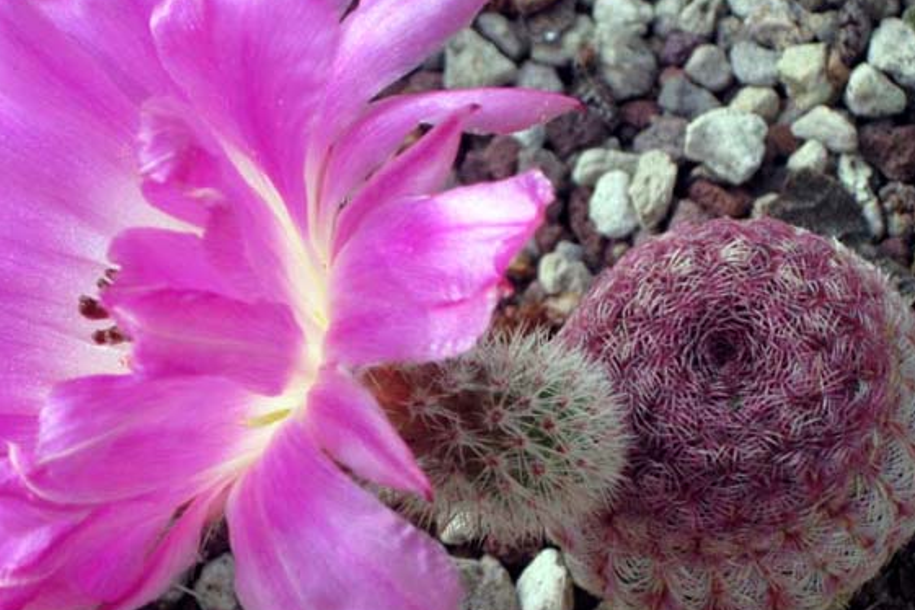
the flower petal at pixel (429, 271)_width (cm): 1.5
front-most of the flower petal at pixel (429, 271), the small gray stone at pixel (488, 605): flower petal
